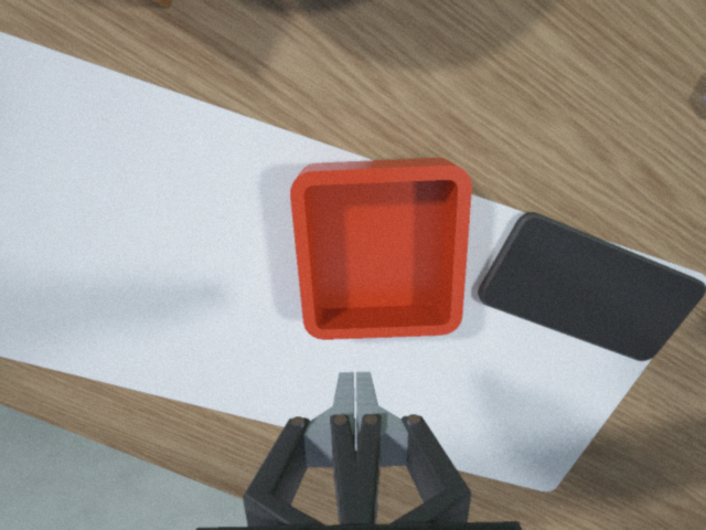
Which of these is closer to the viewer: the phone at x=588, y=288 or pixel x=462, y=436? Answer in a sentence.
Answer:
The phone at x=588, y=288 is the nearer one.
How far back from the lens is pixel x=534, y=497? Tell me briefly.
Answer:
Looks like 36.9 centimeters.
Please give distance of pixel x=38, y=402 from the phone at x=588, y=288. Tell me briefly.
Answer:
Around 43.0 centimeters.
Straight-line distance, the tray at x=382, y=247 to pixel x=500, y=459? Tell me briefly.
Answer:
22.4 centimeters
Give the range difference of pixel x=38, y=402 relative to the tray at x=382, y=247. Tell me briefly.
Answer:
Looks like 5.5 centimeters.
Is pixel x=500, y=459 set back farther from the camera than pixel x=70, y=18? Reply YES or NO.
Answer:
YES.
Need depth of pixel x=306, y=388 from the camera. Answer in a sentence.
Answer:
The camera is 31.7 centimeters from pixel x=306, y=388.
What's the z-distance of pixel x=583, y=364 from the camera? Answer in a sentence.
Answer:
It's about 31.0 centimeters away.
